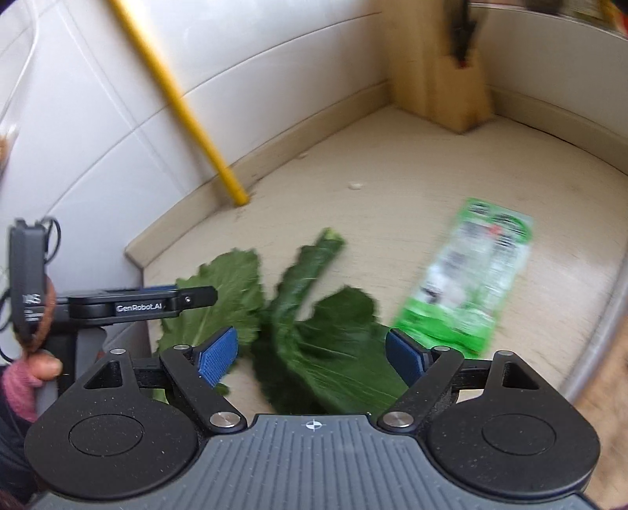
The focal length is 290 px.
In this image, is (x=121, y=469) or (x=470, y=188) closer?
(x=121, y=469)

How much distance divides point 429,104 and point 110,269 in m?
0.543

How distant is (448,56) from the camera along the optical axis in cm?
26.7

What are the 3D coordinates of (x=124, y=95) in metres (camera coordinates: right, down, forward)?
(-0.246, -0.222, 0.265)

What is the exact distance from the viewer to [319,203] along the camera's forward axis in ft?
1.095

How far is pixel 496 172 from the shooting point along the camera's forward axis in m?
0.268

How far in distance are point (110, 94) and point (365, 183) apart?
35.2cm

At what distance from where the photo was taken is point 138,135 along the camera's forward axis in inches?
12.05

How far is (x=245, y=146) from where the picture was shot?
396 mm

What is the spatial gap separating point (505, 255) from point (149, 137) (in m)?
0.429

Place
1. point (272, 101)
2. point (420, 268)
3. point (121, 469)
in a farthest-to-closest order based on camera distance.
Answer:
point (272, 101), point (420, 268), point (121, 469)

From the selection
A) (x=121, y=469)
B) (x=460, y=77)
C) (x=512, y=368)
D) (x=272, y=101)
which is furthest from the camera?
(x=272, y=101)

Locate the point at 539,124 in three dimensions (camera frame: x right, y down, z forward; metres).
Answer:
(0.313, -0.201, 0.280)

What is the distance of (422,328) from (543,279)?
11.2 centimetres

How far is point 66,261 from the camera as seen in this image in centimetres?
32.8

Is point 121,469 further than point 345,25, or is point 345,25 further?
point 345,25

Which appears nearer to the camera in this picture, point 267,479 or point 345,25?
point 267,479

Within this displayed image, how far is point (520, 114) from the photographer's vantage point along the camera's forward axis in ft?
0.978

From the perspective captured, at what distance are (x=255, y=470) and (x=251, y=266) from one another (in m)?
0.259

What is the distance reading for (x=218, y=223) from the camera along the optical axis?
1.273 ft

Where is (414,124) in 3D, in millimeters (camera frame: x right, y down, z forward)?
(149, -218, 384)

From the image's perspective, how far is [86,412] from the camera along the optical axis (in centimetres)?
4.7

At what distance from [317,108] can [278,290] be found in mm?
320
